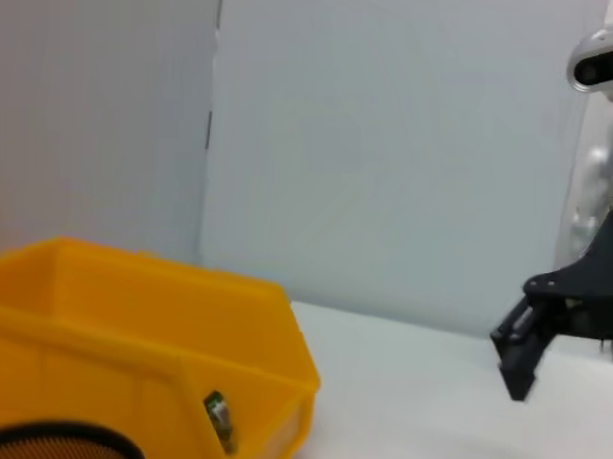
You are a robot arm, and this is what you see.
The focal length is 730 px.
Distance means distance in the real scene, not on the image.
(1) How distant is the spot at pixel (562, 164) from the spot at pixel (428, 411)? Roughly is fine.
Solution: Straight line: 30 centimeters.
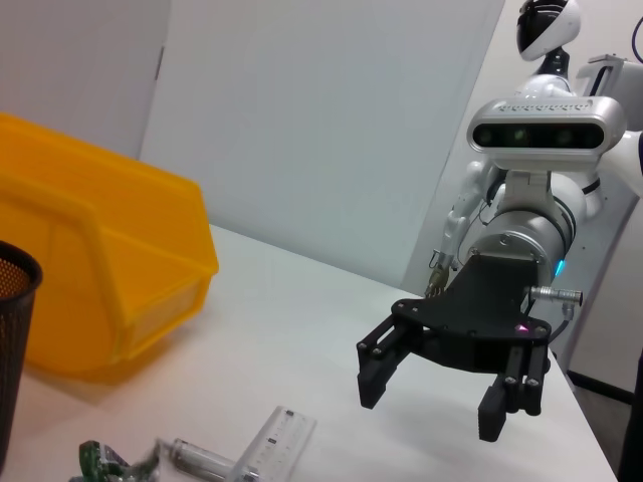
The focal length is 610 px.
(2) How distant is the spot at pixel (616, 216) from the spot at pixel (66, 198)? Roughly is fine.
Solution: Straight line: 192 centimeters.
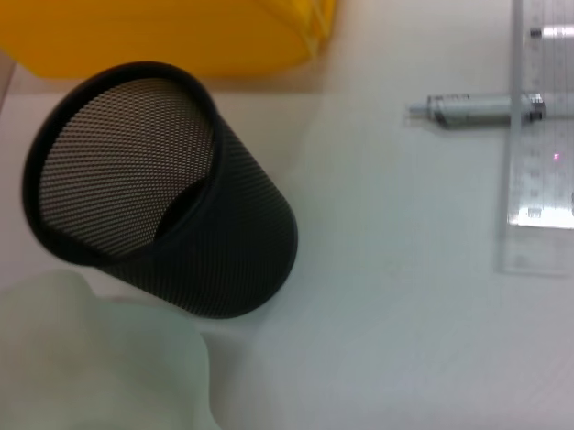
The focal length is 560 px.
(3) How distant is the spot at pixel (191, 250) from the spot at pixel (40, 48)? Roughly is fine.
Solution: Straight line: 21 centimeters.
